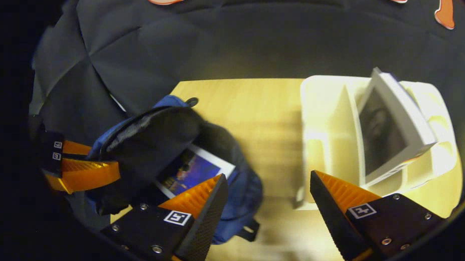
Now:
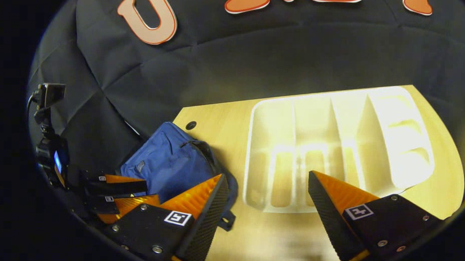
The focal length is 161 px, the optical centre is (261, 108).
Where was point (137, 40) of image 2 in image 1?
[144, 0]
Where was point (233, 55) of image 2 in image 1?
[262, 25]
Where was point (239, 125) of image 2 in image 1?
[251, 106]
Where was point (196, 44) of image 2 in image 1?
[220, 6]
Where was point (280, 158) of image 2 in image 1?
[309, 143]
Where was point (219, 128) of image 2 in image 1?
[228, 108]
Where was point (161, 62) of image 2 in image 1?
[167, 25]
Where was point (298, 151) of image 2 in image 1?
[327, 136]
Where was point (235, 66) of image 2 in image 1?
[260, 38]
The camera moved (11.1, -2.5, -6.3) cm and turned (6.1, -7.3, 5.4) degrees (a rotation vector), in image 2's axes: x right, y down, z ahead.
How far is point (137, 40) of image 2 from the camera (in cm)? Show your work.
In image 1: (144, 0)
Lens distortion: too large to triangulate
Depth by eye ≈ 41.0 cm
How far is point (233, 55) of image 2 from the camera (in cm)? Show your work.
In image 1: (262, 25)
Lens distortion: too large to triangulate
Depth by eye ≈ 44.0 cm
